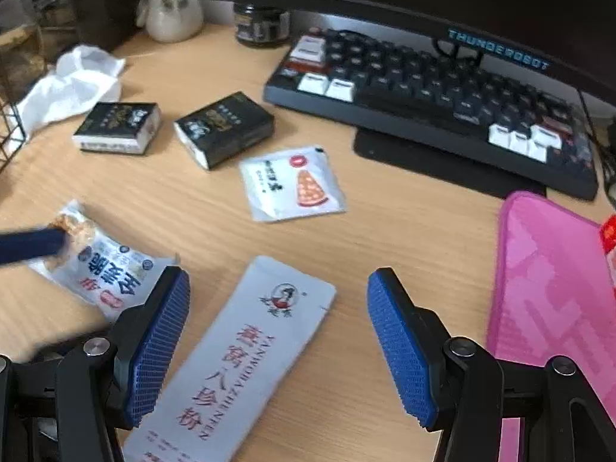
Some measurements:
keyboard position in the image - <432, 100>
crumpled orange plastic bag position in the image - Crumpled orange plastic bag not visible.
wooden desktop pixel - <229, 232>
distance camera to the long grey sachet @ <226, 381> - 16.0 centimeters.
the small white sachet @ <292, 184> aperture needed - 6.3 centimeters.
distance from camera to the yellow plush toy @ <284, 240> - Not in frame.
